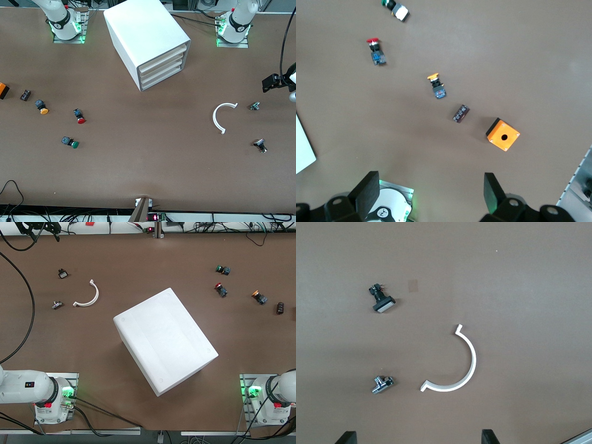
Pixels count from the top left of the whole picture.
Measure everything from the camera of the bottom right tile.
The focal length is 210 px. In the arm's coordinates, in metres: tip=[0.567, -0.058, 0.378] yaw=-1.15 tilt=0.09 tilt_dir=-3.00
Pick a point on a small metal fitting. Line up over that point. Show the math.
Small metal fitting: at (381, 384)
Spot straight below the gripper: (433, 353)
Error right in the image ≈ -0.132 m
Error up in the image ≈ -0.076 m
Image right, in the arm's axes = (cos(yaw), sin(yaw)) = (cos(-1.15), sin(-1.15)) = (0.408, -0.913)
Image up, in the arm's axes = (-sin(yaw), cos(yaw)) = (0.913, 0.408)
Move = error right * image right + error up * image up = -0.132 * (0.408, -0.913) + (-0.076) * (0.913, 0.408) = (-0.123, 0.090) m
New position = tip + move = (0.567, -0.058) + (-0.123, 0.090) = (0.444, 0.032) m
Length of the move = sqrt((-0.123)^2 + 0.090^2) = 0.152 m
Lined up to begin with (within 0.02 m)? 0.152 >= 0.02, so no
